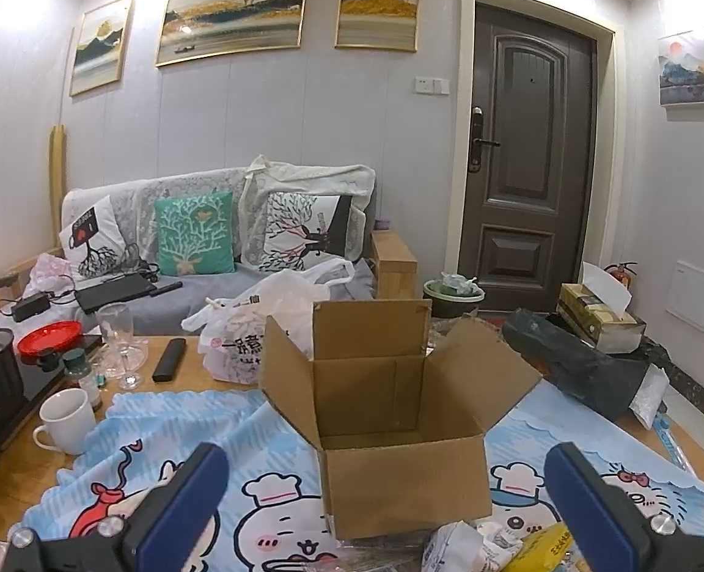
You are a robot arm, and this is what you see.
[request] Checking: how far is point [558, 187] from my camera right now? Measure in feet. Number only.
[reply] 6.7
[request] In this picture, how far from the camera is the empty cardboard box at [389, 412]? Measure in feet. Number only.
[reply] 1.5
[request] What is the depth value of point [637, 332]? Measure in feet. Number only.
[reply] 1.6
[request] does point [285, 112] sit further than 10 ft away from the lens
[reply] no
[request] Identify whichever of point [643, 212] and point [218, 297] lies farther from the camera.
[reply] point [643, 212]
